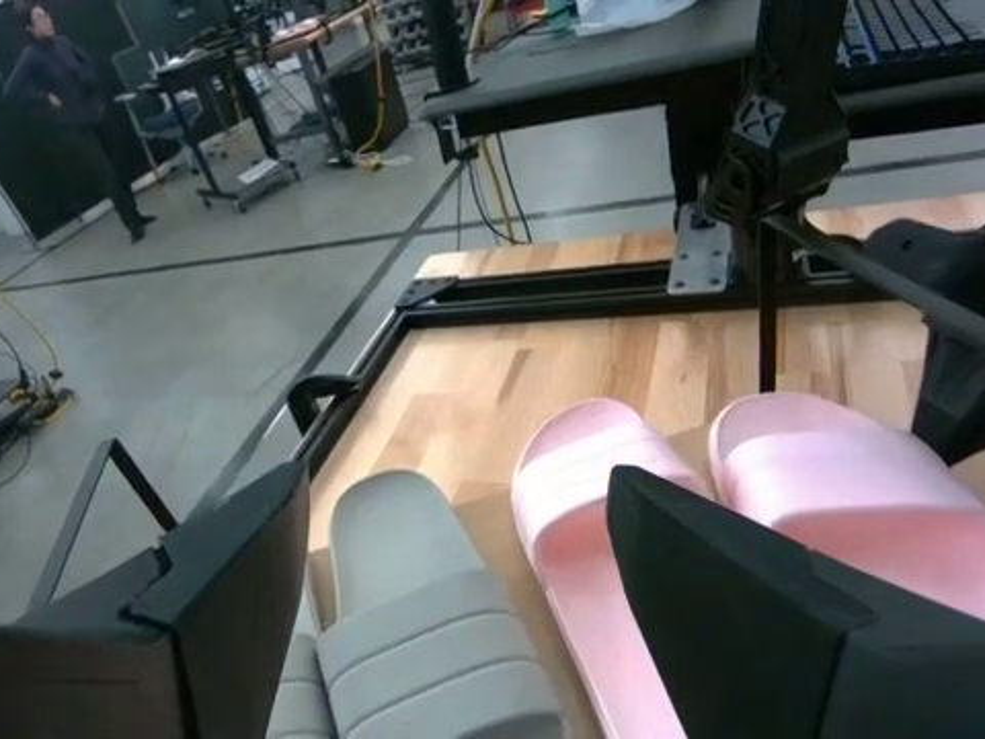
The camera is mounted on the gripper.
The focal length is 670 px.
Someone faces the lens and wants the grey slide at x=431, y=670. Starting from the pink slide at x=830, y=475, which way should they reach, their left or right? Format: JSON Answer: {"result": "right"}
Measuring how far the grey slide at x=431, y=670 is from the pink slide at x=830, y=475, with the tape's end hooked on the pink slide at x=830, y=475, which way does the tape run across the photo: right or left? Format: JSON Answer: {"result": "left"}
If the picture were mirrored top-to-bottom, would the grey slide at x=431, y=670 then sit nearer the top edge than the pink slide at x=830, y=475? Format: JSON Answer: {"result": "yes"}
